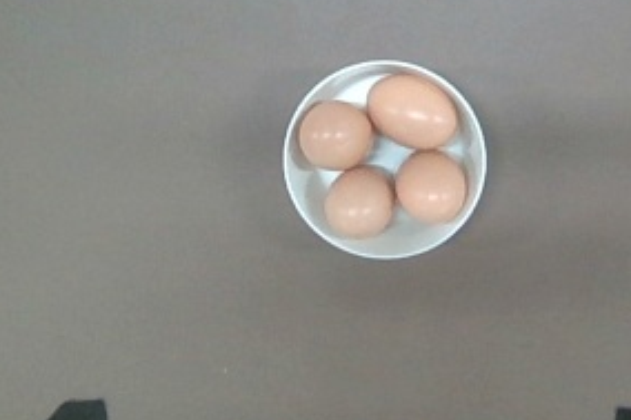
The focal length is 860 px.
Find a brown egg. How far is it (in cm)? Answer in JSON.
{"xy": [432, 187], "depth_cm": 50.5}
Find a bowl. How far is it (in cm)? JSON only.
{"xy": [407, 238], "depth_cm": 51.8}
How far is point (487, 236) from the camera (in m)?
0.562
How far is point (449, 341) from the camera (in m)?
0.573
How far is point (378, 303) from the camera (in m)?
0.570
